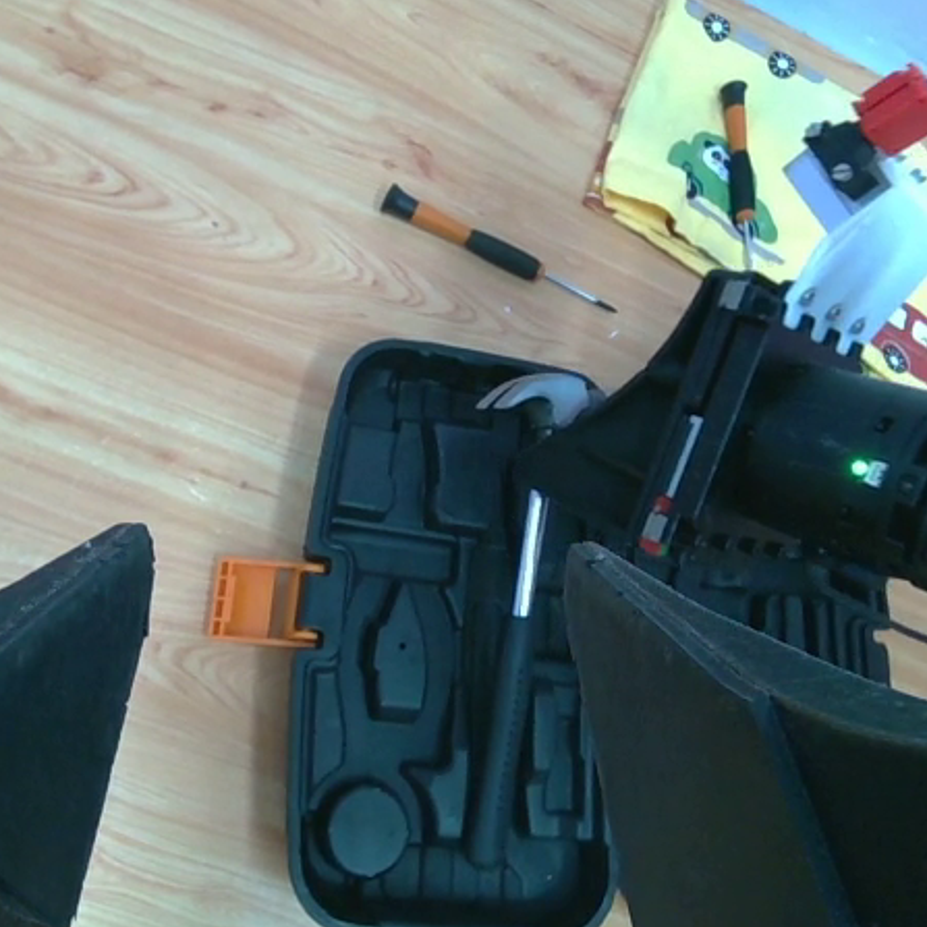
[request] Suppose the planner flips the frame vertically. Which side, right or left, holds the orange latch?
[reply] Left
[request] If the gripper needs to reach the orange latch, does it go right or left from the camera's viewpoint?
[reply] Left
